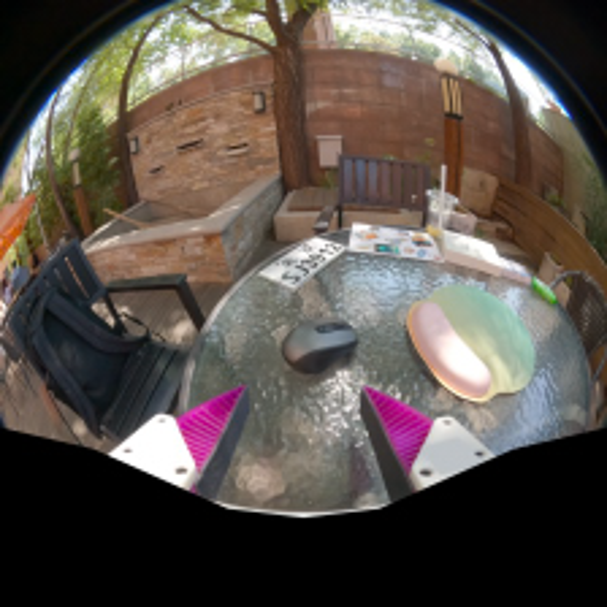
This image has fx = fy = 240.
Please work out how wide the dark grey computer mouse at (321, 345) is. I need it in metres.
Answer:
Approx. 0.081 metres
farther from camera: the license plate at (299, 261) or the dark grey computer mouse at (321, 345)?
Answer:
The license plate
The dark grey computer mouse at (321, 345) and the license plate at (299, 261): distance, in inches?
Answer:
Approx. 9.1 inches
